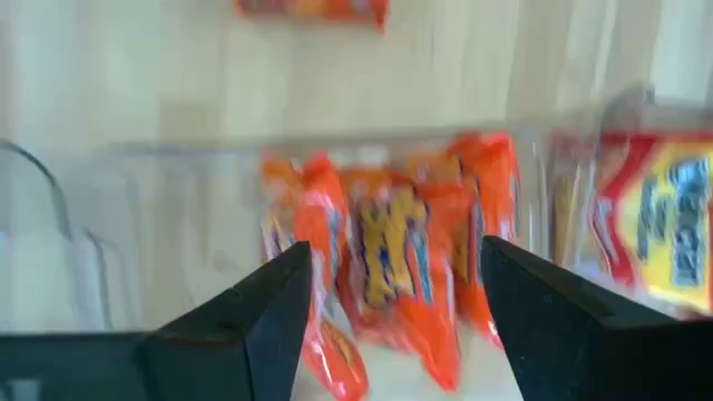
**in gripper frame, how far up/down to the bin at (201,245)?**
6.9 cm down

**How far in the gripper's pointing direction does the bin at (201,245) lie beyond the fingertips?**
14.5 cm

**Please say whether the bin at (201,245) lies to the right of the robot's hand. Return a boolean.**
false

